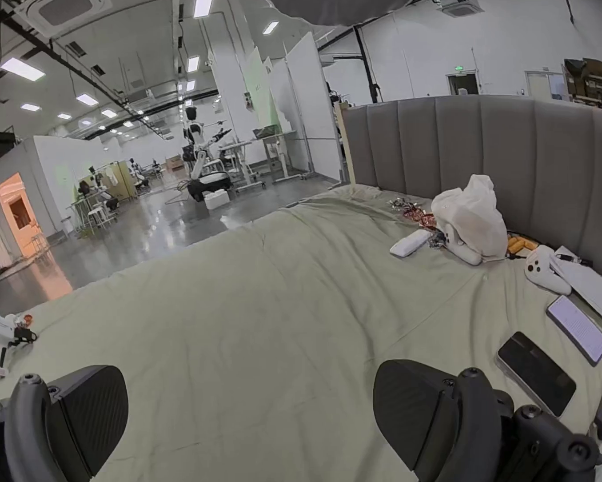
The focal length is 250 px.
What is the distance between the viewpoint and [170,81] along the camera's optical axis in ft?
18.276

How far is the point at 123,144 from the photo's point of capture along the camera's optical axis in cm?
536.2

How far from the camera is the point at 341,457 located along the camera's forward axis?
0.227m

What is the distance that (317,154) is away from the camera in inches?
125.32

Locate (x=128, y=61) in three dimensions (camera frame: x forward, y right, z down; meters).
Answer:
(4.624, -4.452, -5.057)

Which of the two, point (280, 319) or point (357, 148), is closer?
point (280, 319)

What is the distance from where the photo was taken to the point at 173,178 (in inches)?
224.53

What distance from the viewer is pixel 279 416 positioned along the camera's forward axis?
288 millimetres

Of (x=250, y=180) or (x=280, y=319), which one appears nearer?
(x=280, y=319)

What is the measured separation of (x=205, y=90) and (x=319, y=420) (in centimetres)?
759.4

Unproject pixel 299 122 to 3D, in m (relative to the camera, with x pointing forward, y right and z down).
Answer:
(3.292, 0.021, -1.652)

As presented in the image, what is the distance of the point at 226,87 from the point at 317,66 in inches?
137.25

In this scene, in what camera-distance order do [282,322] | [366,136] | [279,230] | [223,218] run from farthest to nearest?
[223,218] > [366,136] > [279,230] > [282,322]

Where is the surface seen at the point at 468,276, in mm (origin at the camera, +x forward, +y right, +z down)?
(467, 359, 71)

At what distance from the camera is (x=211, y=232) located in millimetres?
2446

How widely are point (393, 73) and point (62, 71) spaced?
9014 mm

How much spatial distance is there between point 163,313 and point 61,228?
21.612 feet

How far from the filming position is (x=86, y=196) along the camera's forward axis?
4.183 metres

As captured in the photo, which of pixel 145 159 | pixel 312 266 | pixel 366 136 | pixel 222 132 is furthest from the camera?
pixel 145 159

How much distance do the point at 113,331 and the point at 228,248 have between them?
44.4cm

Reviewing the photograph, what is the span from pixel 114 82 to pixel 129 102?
2.862 feet

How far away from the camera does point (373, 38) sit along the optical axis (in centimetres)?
615.3

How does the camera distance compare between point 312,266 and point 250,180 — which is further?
point 250,180
